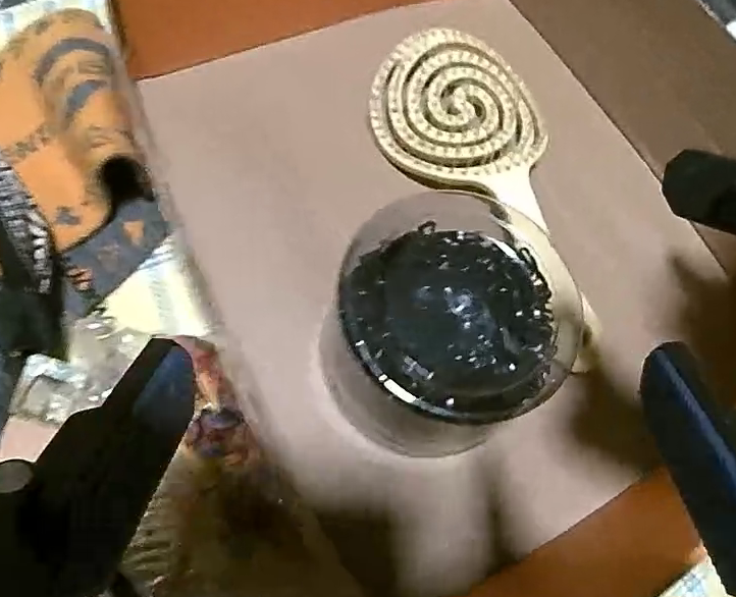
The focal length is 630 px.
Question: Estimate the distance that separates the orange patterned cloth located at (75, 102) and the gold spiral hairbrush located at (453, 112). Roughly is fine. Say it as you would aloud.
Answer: Eighteen centimetres.

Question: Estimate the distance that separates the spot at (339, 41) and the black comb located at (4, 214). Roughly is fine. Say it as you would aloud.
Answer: Twenty centimetres.

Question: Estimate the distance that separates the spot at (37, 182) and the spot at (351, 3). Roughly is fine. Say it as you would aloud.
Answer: Nineteen centimetres.

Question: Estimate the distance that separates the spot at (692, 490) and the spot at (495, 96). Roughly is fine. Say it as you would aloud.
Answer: Twenty-five centimetres.

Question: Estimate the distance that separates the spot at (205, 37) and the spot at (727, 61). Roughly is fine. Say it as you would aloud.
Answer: Twenty-five centimetres.

